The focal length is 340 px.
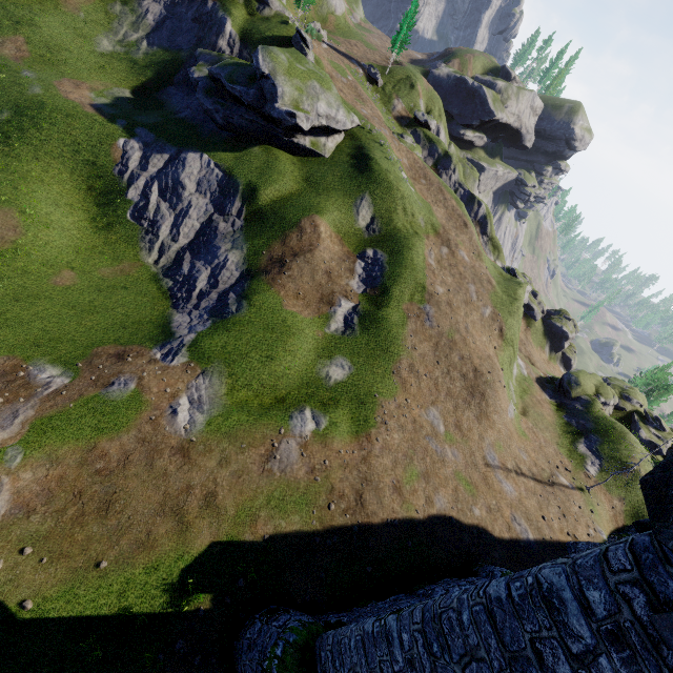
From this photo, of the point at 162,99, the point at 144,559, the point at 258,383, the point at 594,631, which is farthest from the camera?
the point at 162,99

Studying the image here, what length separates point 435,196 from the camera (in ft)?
139

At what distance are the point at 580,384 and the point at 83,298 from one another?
49.3 metres

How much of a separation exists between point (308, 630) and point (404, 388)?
1618 cm

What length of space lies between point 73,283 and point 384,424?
25344 mm

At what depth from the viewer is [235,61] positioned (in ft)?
111

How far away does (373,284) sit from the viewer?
102 feet

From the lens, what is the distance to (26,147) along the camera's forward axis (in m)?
29.1

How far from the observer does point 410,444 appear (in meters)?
22.1

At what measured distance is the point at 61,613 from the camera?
39.4ft

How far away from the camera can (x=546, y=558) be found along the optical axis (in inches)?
802

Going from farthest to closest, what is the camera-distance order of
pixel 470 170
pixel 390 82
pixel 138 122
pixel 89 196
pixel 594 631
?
1. pixel 470 170
2. pixel 390 82
3. pixel 138 122
4. pixel 89 196
5. pixel 594 631

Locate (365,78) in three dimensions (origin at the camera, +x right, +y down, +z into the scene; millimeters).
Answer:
(4522, -40373, 52625)

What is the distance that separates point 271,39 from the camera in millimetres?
39656

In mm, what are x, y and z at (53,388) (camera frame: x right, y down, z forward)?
(-15041, 2763, 17859)

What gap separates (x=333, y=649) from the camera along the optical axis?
10.3 meters

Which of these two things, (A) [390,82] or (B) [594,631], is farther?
(A) [390,82]

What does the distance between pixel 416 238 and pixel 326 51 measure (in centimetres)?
3482

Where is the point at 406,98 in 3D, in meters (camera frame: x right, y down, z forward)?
(11.35, -38.64, 54.59)

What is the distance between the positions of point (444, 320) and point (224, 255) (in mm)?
20533

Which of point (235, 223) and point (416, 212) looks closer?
point (235, 223)

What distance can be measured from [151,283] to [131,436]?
15.7 m

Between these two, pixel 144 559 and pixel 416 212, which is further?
pixel 416 212
